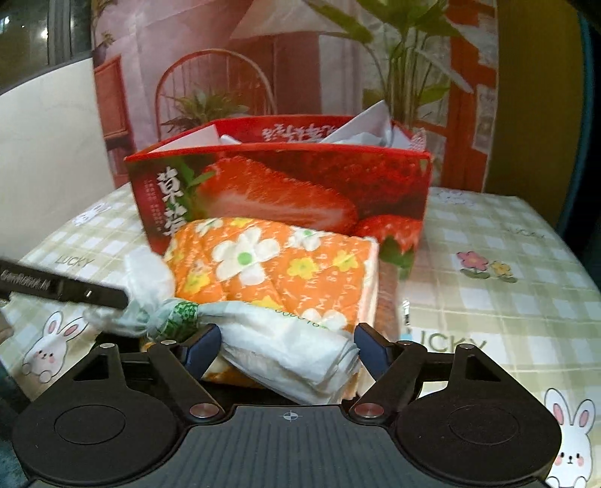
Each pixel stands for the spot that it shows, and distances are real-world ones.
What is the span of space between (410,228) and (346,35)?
0.493 m

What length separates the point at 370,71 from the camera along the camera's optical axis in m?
0.469

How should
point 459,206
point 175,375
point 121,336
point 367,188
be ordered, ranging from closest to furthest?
point 175,375 → point 121,336 → point 367,188 → point 459,206

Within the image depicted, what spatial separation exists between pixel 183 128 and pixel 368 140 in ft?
1.966

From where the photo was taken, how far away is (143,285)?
198mm

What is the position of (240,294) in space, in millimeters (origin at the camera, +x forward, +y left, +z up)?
(193, 33, -23)

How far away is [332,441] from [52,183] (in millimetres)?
1322

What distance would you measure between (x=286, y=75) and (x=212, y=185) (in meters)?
0.461

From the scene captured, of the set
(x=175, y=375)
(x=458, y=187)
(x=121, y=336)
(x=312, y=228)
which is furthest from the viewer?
(x=458, y=187)

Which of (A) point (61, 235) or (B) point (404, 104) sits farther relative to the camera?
(B) point (404, 104)

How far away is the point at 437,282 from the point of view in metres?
0.258

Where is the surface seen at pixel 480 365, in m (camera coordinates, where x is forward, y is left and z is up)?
(0.071, -0.063, -0.034)

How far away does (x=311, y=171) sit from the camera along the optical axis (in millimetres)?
222

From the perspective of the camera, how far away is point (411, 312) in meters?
0.230

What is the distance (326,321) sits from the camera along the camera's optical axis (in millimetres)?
168

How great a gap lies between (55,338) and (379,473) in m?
0.320

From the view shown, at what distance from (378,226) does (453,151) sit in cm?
43.0

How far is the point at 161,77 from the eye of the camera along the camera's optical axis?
0.635 m

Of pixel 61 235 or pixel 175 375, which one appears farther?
pixel 61 235

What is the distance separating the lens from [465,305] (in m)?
0.227

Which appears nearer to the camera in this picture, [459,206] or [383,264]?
[383,264]

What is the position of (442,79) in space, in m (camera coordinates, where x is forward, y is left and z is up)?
(0.416, -0.316, 0.373)

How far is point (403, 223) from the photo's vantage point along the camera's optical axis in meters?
0.229
